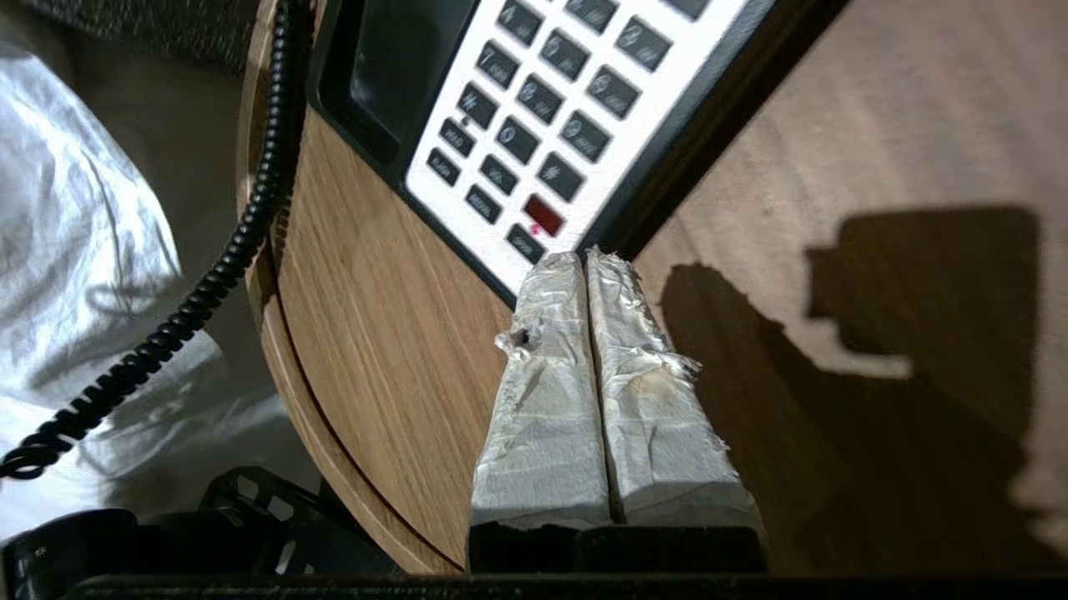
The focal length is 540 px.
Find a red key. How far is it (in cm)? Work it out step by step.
Position in the image: (536, 209)
Edge pixels: (527, 200), (558, 229)
Apparent size = √((558 − 527)² + (229 − 200)²) = 42 px
True size ≈ 1.4 cm
Depth = focal length × true size / apparent size = 540 × 1.4 / 42 = 18.0 cm
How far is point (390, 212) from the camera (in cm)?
26.5
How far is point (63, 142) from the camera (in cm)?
34.9
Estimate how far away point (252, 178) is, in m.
0.300
